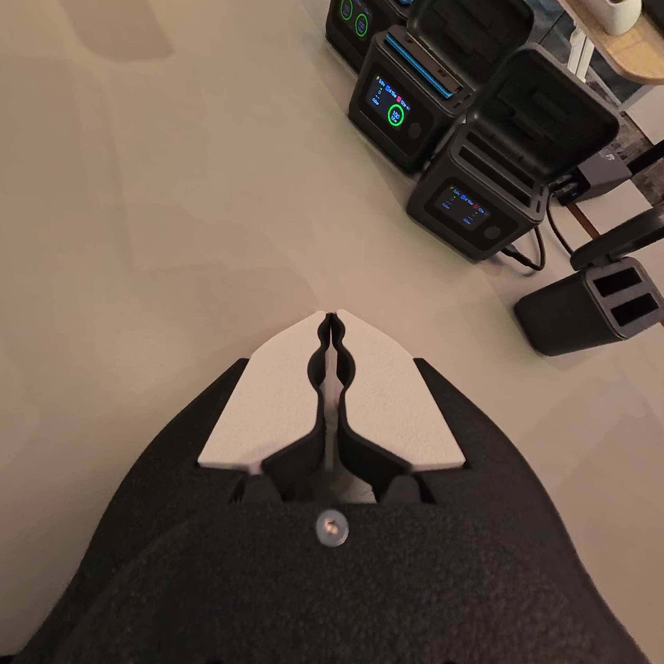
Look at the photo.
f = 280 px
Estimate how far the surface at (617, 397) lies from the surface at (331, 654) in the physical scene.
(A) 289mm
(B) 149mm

A

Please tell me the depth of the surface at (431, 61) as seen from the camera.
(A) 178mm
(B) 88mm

A

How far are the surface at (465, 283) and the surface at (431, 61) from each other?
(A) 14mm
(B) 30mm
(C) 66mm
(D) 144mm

D

